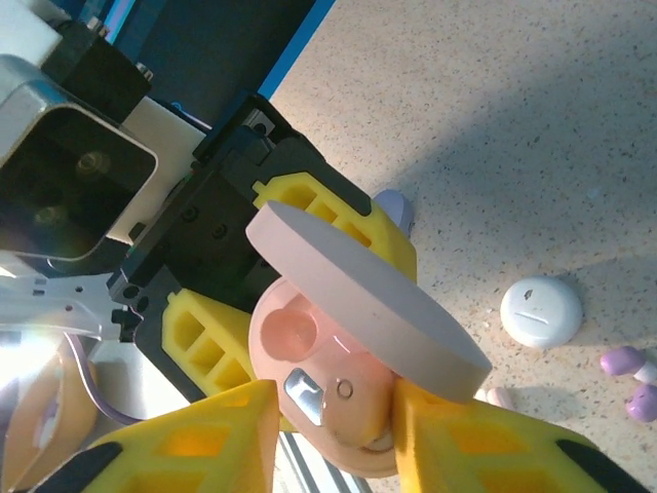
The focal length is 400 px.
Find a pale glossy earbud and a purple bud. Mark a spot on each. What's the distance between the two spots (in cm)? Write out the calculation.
Pale glossy earbud: pixel (356, 403), depth ≈ 8.8 cm
Purple bud: pixel (626, 359), depth ≈ 23.1 cm
Gap across the image ≈ 16.9 cm
Depth gap = 23.1 - 8.8 = 14.3 cm
Total distance = √(gap across the image² + depth gap²) = √(16.9² + 14.3²) = 22.1 cm
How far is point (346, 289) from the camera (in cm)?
6.8
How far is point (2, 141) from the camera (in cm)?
8.7
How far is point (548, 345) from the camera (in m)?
0.260
